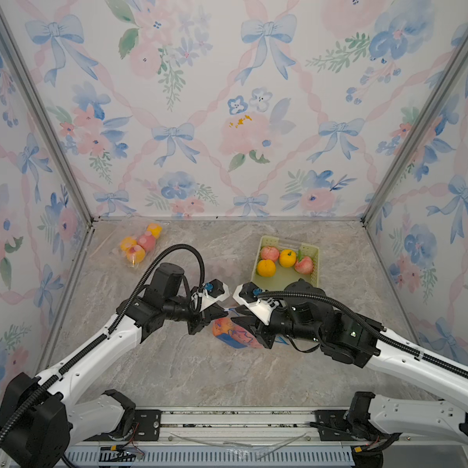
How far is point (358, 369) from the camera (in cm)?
84.6
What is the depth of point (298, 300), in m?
0.501
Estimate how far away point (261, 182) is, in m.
1.128
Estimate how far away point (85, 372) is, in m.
0.455
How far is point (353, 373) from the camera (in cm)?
84.2
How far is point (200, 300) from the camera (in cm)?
63.9
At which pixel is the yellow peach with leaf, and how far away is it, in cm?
(287, 258), 104.0 cm
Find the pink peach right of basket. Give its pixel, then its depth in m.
(305, 266), 1.007 m
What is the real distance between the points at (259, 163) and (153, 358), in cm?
75.5
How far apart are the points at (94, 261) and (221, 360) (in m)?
0.598
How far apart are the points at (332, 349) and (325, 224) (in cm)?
81.2
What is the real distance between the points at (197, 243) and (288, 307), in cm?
66.9
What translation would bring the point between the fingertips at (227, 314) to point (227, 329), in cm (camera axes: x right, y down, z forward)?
0.2, 5.2, 4.5
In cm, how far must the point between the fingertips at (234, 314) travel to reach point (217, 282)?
9.5
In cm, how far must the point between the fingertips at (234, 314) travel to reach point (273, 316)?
11.6
